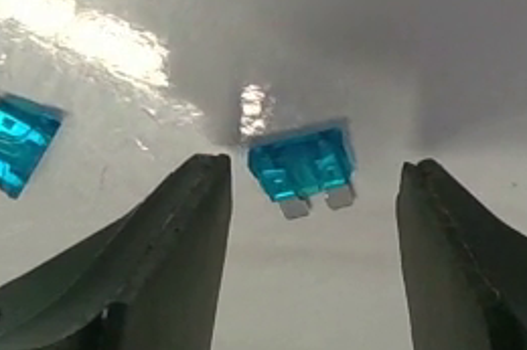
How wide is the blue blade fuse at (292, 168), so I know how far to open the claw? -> I'd put it at 1.8 cm.
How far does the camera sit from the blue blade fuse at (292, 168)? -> I'd say 15.4 cm.
